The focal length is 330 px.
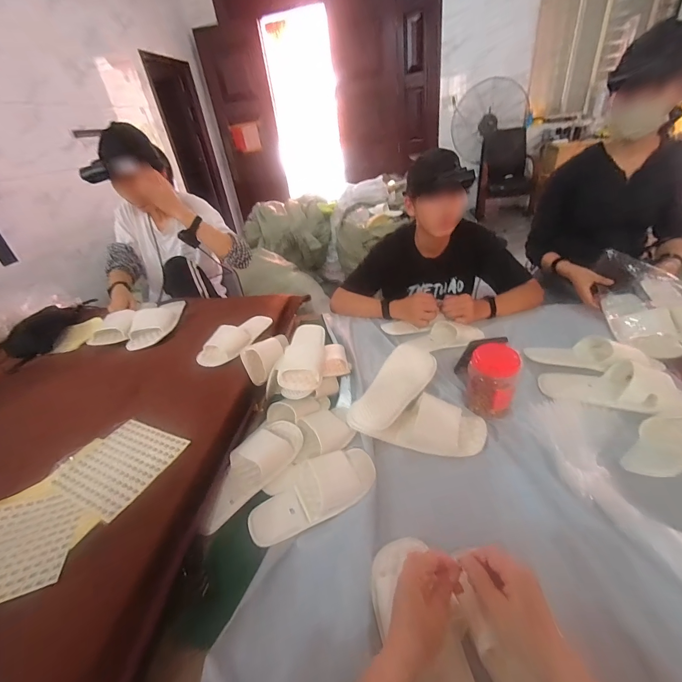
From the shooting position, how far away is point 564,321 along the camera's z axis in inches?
39.90

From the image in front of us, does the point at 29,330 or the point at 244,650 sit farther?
the point at 29,330

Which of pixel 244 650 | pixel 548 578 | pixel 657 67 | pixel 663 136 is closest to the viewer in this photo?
pixel 244 650

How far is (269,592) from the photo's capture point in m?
0.45

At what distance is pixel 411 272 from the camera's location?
4.138 feet

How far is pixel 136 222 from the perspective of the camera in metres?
1.21

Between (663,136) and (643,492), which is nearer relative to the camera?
(643,492)

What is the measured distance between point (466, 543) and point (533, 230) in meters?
1.17

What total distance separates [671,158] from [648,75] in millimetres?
287

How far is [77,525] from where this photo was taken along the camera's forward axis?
1.555 feet

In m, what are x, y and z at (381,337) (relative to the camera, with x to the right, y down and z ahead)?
(0.120, -0.011, 0.975)

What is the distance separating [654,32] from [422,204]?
645 mm

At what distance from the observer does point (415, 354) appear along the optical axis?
80.6 cm

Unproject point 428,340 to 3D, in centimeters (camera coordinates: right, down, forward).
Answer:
(23.8, -0.1, 90.7)

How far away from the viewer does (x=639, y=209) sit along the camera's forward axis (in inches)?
42.48

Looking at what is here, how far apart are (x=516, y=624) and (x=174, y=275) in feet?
3.97

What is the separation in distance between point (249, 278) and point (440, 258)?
1250 mm

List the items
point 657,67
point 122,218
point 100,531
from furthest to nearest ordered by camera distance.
point 122,218, point 657,67, point 100,531

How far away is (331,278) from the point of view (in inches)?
115.91

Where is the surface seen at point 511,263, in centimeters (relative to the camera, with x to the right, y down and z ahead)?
(59.3, -27.0, 116.1)

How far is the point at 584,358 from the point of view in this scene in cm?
83.8

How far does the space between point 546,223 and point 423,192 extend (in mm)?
544

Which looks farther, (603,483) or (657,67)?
(657,67)
